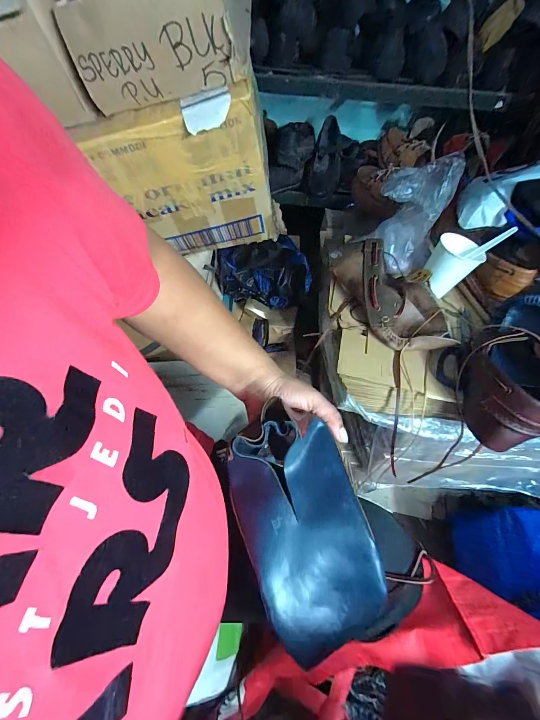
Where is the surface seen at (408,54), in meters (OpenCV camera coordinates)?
(0.285, -0.628, 0.650)

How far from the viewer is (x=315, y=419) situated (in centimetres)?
33.2

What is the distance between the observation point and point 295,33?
0.676m

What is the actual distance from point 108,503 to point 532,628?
1.649 feet

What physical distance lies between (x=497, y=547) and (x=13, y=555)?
0.768 meters

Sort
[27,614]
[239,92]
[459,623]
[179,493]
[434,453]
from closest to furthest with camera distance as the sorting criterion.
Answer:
[27,614] < [179,493] < [239,92] < [459,623] < [434,453]

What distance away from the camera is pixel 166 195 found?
16.46 inches

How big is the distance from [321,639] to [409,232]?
56.1cm

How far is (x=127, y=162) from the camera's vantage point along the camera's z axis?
37.6 centimetres

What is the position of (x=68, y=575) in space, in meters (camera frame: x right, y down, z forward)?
(-0.085, 0.091, 0.133)

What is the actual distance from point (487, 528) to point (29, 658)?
776 millimetres

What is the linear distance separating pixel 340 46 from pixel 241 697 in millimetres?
1212

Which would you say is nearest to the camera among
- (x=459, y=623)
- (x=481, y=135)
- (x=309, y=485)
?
(x=309, y=485)

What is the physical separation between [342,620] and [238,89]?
1.721ft

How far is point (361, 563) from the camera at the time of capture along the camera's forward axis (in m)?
0.279

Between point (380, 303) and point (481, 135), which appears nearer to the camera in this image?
point (380, 303)

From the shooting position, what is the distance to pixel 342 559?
0.280 m

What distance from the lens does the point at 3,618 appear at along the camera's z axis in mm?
115

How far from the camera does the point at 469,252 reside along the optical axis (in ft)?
1.654

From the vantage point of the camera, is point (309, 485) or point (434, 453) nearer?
point (309, 485)

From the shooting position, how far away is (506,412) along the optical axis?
351mm

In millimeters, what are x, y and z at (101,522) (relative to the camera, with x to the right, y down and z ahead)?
(-77, 75, 145)
